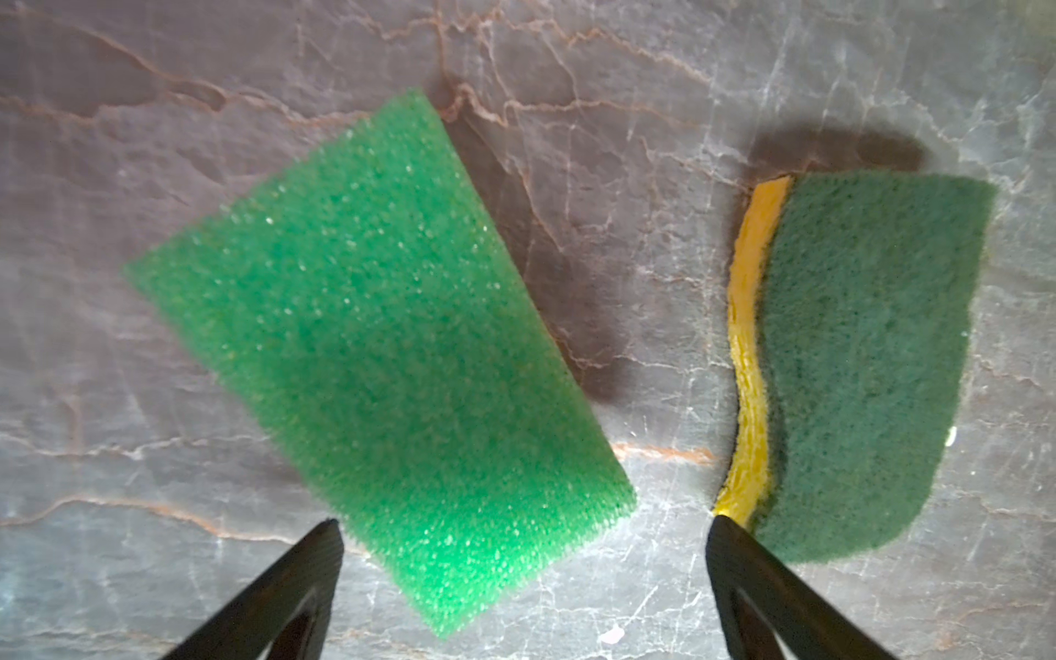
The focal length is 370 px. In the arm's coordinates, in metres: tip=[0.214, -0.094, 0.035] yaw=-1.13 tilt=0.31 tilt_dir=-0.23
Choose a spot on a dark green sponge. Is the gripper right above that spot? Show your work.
Dark green sponge: pixel (857, 366)
Spot straight below the gripper: (522, 527)
Error right in the image ≈ 0.096 m
Error up in the image ≈ 0.037 m
Image right, in the arm's axes = (cos(yaw), sin(yaw)) = (cos(-1.13), sin(-1.13)) = (0.427, -0.904)
Image up, in the arm's axes = (-sin(yaw), cos(yaw)) = (0.904, 0.427)
Move = error right × image right + error up × image up = 0.096 × (0.427, -0.904) + 0.037 × (0.904, 0.427) = (0.074, -0.071) m
Target = tip + move = (0.214, -0.094) + (0.074, -0.071) = (0.288, -0.165) m
Distance to move = √(0.074² + (-0.071)²) = 0.103 m
Lined up (within 0.02 m)? 0.103 ≥ 0.02, so no
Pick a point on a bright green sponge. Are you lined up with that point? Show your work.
Bright green sponge: pixel (377, 353)
Spot straight below the gripper: (522, 527)
Error right in the image ≈ -0.034 m
Error up in the image ≈ 0.046 m
Image right, in the arm's axes = (cos(yaw), sin(yaw)) = (cos(-1.13), sin(-1.13)) = (0.427, -0.904)
Image up, in the arm's axes = (-sin(yaw), cos(yaw)) = (0.904, 0.427)
Move = error right × image right + error up × image up = -0.034 × (0.427, -0.904) + 0.046 × (0.904, 0.427) = (0.027, 0.050) m
Target = tip + move = (0.214, -0.094) + (0.027, 0.050) = (0.241, -0.044) m
Distance to move = √(0.027² + 0.050²) = 0.057 m
Lined up (within 0.02 m)? 0.057 ≥ 0.02, so no
